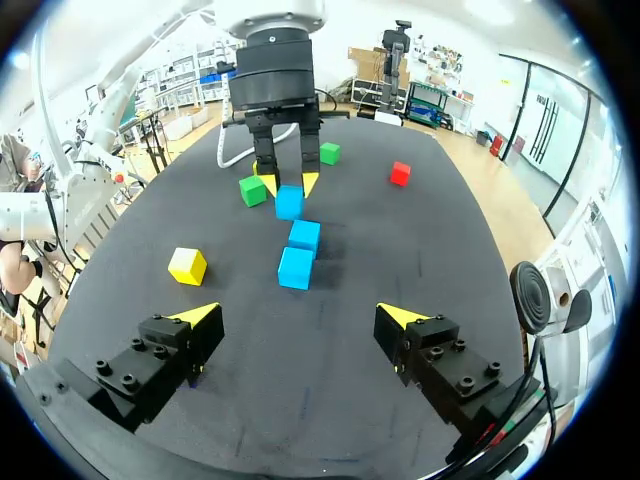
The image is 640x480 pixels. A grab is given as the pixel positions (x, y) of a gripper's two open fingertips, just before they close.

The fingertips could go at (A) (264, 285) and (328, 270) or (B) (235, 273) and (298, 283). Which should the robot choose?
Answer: A

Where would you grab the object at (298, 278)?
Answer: [[272, 269], [321, 277]]

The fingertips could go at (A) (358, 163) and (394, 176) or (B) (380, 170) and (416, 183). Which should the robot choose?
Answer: B

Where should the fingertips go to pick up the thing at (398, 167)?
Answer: [[385, 173], [411, 182]]

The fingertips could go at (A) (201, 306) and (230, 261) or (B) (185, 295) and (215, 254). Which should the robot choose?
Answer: B

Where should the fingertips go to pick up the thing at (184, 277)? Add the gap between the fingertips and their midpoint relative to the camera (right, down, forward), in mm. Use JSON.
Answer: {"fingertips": [[184, 246], [202, 299]], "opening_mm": 83, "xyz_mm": [-129, 44, 213]}

